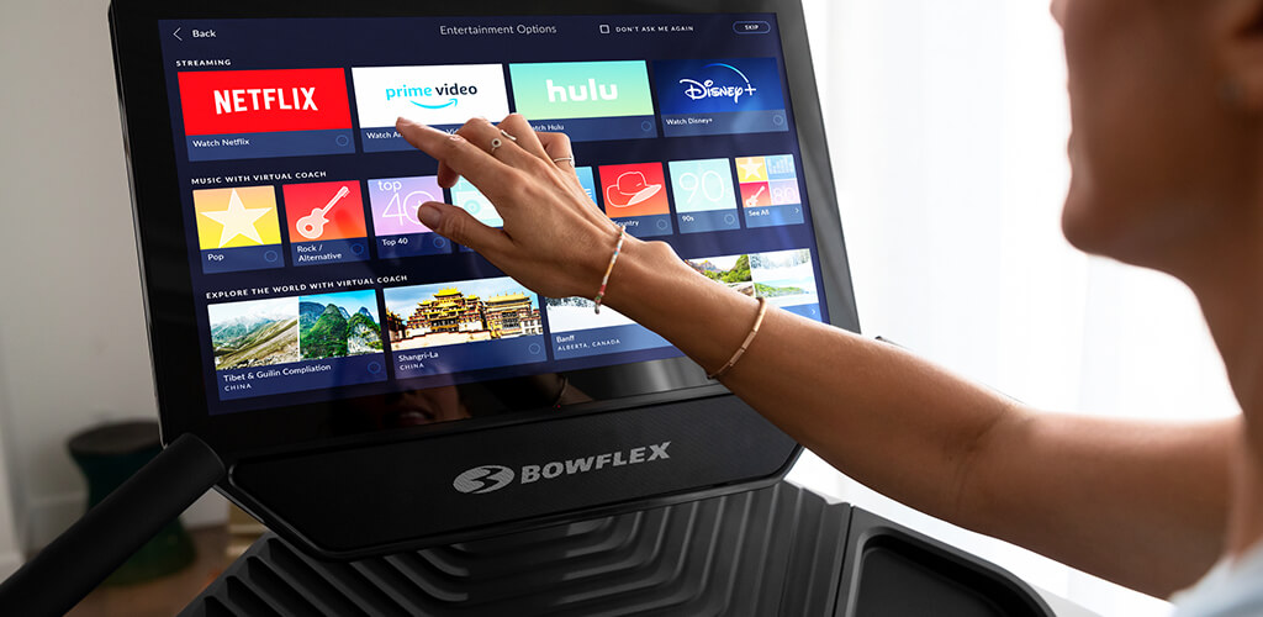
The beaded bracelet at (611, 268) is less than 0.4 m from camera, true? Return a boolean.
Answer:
False
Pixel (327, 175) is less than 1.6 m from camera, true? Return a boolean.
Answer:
True
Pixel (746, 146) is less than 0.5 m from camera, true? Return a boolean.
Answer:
False
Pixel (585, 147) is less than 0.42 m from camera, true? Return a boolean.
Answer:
False
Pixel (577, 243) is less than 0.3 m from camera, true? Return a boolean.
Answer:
False
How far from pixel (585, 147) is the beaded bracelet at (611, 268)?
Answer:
4.3 in.
